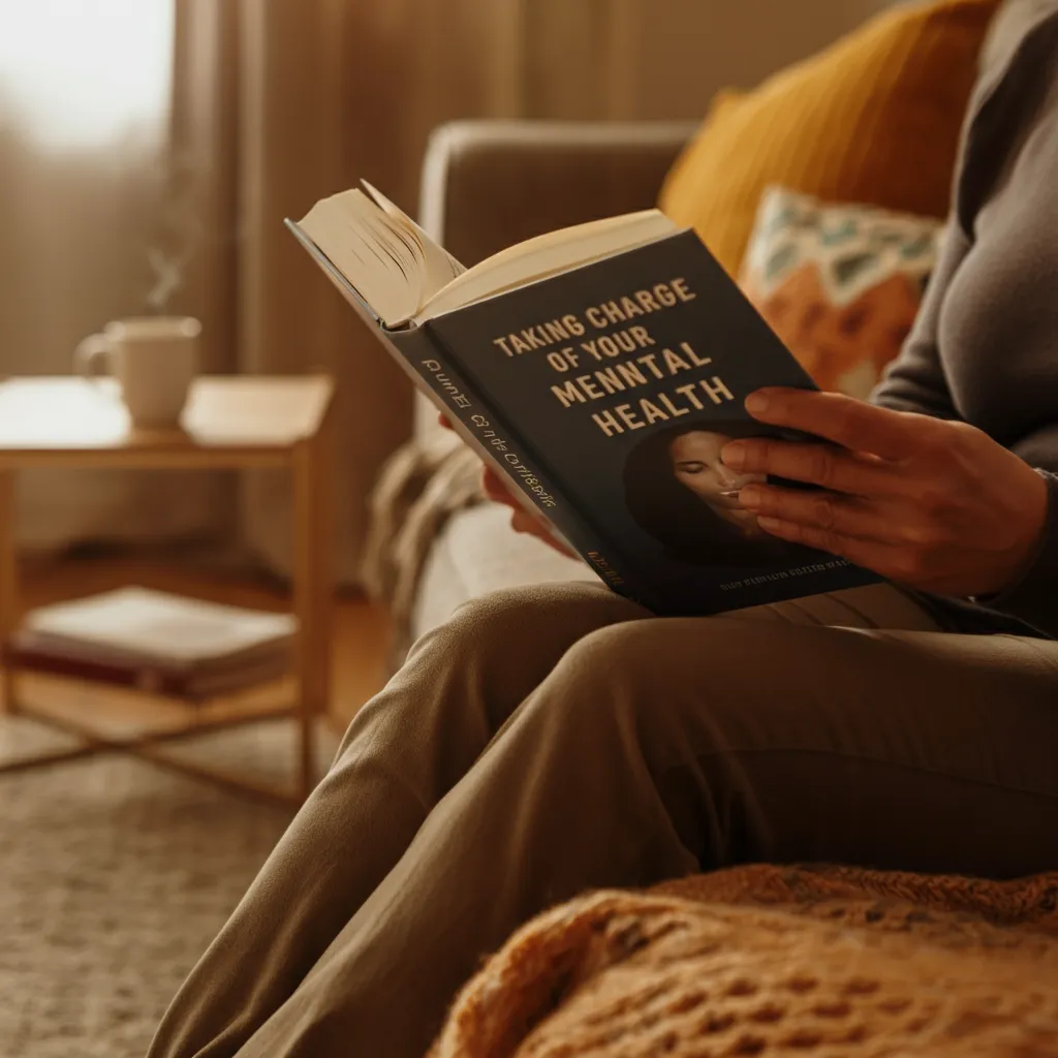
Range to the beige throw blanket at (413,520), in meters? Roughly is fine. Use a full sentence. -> The z-distance from the camera to the beige throw blanket at (413,520) is 1.76 m.
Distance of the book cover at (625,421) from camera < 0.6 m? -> nope
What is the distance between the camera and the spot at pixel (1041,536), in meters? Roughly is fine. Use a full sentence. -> Seen from the camera, the spot at pixel (1041,536) lies at a depth of 1.12 m.
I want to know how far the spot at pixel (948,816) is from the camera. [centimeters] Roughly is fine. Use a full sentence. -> The camera sees the spot at pixel (948,816) at a depth of 110 cm.
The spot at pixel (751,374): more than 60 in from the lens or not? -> nope
